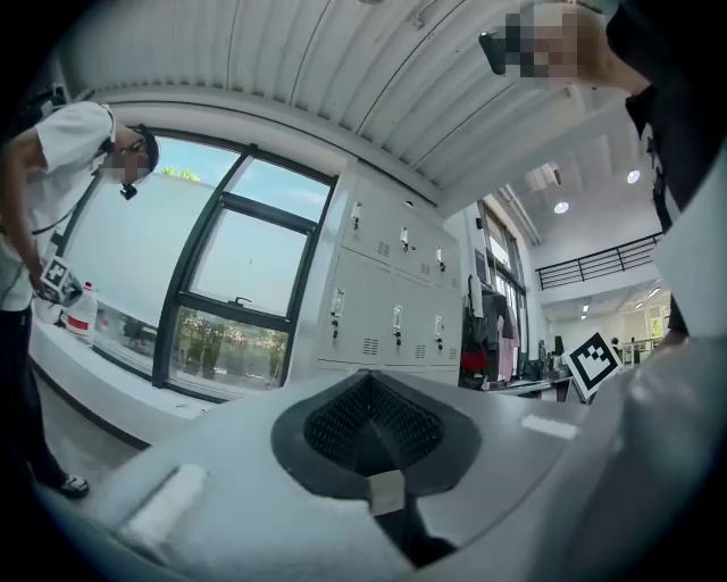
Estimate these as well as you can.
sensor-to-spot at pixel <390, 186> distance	1.665 m.
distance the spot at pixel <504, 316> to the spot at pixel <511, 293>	3.223 m.
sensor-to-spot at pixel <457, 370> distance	0.924 m.
